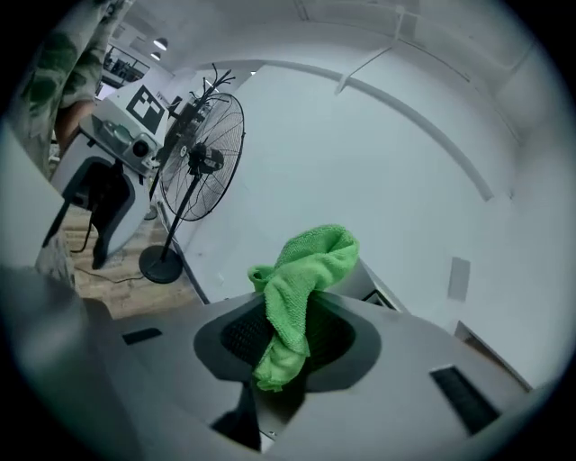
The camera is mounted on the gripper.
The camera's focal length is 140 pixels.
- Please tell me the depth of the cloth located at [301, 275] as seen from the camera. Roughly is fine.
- 9 cm.
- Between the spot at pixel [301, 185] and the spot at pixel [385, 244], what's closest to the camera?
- The spot at pixel [385, 244].
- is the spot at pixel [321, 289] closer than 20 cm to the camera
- Yes.
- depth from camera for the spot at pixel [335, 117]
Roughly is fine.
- 71 cm.
